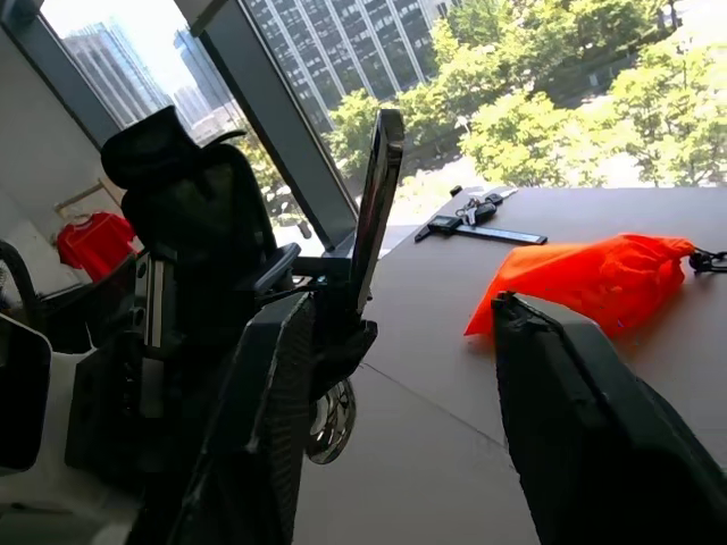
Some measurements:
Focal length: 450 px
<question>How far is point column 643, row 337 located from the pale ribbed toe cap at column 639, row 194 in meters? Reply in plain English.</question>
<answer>I'd need a view that shows the pale ribbed toe cap, and this one doesn't.</answer>
<question>Is the distance from the camera to point column 473, row 341 smaller than the distance from the camera to point column 379, row 124?</question>
<answer>Nope</answer>
<question>Check whether the distance from the camera to point column 389, row 386 exceeds 0.21m.</question>
<answer>Yep</answer>
<question>Point to the orange bag, then give the depth in meters.</question>
<answer>column 591, row 278, 0.411m</answer>
